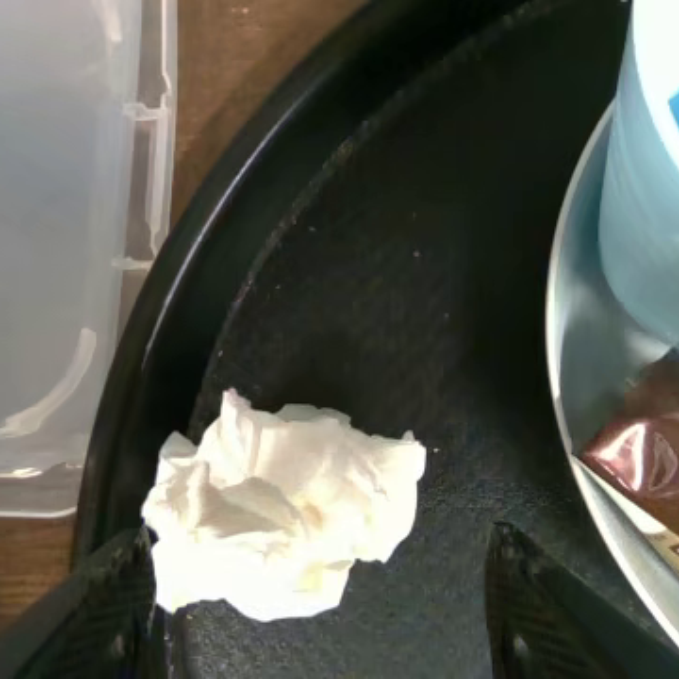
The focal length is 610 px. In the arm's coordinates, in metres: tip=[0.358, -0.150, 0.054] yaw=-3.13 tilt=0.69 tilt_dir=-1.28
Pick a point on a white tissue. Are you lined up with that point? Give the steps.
White tissue: at (278, 502)
Going straight down, the gripper lands at: (351, 536)
Error right in the image ≈ -0.014 m
Error up in the image ≈ 0.007 m
Image right, in the arm's axes = (cos(yaw), sin(yaw)) = (cos(-3.13), sin(-3.13)) = (-1.000, -0.012)
Image up, in the arm's axes = (-sin(yaw), cos(yaw)) = (0.012, -1.000)
Move = error right × image right + error up × image up = -0.014 × (-1.000, -0.012) + 0.007 × (0.012, -1.000) = (0.014, -0.007) m
Goal = tip + move = (0.358, -0.150) + (0.014, -0.007) = (0.372, -0.157) m
Length of the move = √(0.014² + (-0.007)²) = 0.016 m
Lined up (within 0.02 m)? 0.016 < 0.02, so yes
